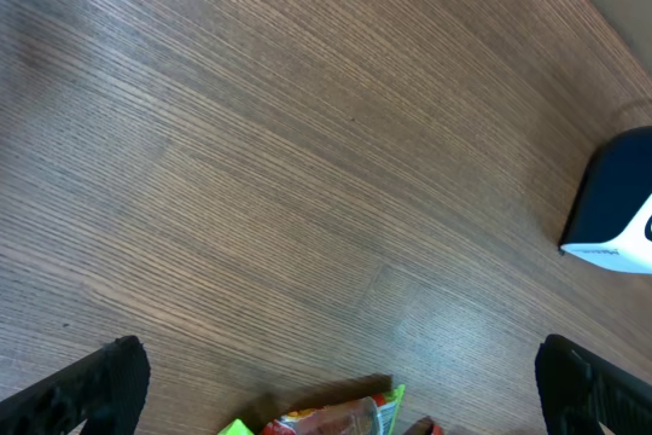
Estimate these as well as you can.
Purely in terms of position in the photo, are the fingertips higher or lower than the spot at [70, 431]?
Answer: Higher.
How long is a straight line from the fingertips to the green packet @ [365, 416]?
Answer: 20.4 cm.
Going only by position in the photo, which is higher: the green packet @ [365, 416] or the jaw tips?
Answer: The jaw tips.
